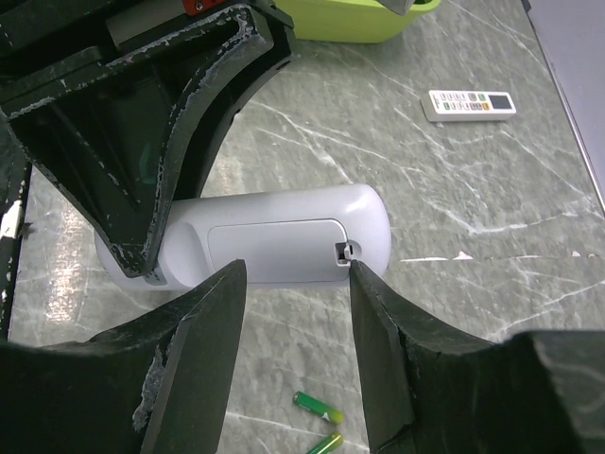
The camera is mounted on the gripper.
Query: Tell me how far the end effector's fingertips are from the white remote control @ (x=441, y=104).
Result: 40.1 cm
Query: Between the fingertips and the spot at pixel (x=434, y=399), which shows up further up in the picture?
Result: the fingertips
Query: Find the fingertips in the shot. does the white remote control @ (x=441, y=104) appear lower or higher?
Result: higher
